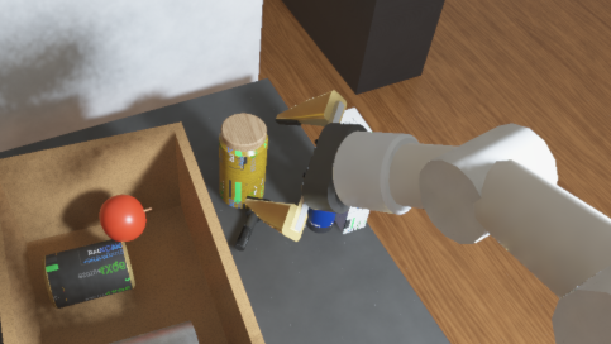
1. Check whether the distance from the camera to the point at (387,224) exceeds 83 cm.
yep
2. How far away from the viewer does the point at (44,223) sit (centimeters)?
roughly 90.3 cm
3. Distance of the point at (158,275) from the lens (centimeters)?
roughly 90.6 cm
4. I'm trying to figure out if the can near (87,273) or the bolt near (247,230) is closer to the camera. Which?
the can
